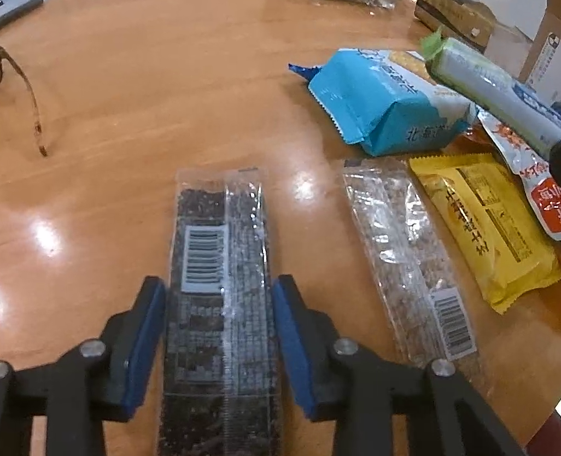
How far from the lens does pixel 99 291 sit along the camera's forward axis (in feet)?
0.401

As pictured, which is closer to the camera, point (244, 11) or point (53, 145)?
point (53, 145)

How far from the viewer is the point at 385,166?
0.179m

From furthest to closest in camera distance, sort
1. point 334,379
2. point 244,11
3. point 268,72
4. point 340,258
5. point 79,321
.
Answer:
point 244,11 > point 268,72 > point 340,258 > point 79,321 > point 334,379

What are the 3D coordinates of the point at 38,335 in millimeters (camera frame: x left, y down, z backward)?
(95, 47, -105)

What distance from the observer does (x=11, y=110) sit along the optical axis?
7.06 inches

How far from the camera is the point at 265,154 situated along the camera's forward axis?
18.1cm

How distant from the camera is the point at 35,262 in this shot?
0.122m

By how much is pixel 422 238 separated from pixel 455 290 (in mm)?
29

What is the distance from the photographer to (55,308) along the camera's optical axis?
0.114 meters

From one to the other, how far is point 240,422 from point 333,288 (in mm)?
66

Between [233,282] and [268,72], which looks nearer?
[233,282]

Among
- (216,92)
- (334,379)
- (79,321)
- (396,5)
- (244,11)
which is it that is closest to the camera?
(334,379)

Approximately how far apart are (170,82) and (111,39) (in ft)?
0.382

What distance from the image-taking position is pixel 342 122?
0.180 metres

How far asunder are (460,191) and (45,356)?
0.209m

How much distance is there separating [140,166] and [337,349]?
0.136m

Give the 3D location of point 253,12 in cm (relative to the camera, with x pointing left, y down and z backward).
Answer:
(2.0, -23.8, -31.7)

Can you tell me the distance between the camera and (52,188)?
147 mm

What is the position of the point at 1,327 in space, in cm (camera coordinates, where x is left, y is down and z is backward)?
(11.5, 4.7, -10.2)

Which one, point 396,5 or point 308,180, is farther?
point 396,5

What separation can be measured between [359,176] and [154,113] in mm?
130

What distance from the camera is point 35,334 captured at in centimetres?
10.5
